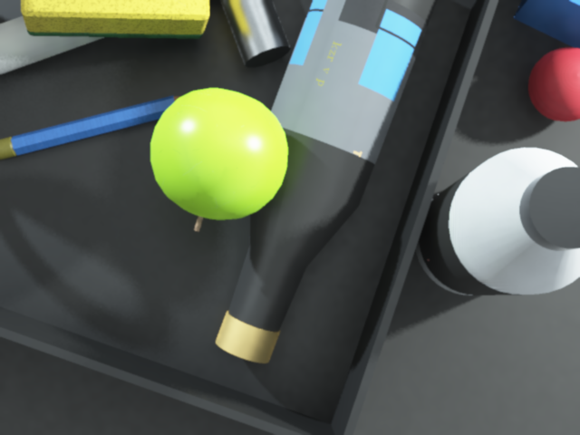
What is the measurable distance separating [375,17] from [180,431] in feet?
0.791

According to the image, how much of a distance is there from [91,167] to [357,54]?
0.164 metres

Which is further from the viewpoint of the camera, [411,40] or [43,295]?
[43,295]

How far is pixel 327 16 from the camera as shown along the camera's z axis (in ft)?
1.335

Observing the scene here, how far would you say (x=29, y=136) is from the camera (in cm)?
45.6

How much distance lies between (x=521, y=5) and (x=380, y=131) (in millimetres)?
123

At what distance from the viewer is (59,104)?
46.8 centimetres

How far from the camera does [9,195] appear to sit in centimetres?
46.2

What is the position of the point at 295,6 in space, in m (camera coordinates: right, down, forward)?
(0.003, -0.120, 0.474)

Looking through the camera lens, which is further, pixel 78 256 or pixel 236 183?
pixel 78 256

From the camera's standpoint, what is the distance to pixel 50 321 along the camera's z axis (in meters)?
0.456

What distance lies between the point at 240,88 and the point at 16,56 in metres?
0.122

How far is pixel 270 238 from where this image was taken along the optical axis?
0.418 meters

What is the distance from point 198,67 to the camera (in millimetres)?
470

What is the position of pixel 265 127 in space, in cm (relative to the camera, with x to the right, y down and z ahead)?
(-1.1, -4.0, 37.0)

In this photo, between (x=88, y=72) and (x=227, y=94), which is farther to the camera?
(x=88, y=72)

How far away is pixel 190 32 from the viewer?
1.451ft

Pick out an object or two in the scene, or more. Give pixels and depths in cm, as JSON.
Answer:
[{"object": "pencil", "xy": [84, 128], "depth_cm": 45.6}]
